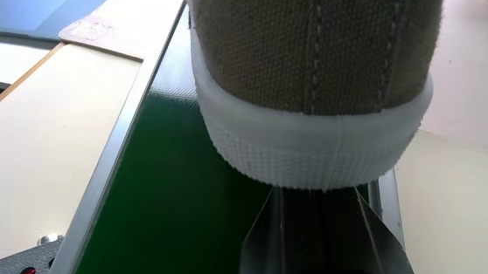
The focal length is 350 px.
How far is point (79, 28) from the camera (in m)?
0.232
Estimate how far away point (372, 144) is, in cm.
5.9
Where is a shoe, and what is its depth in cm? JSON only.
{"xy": [313, 39], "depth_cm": 4.9}
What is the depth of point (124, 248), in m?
0.090
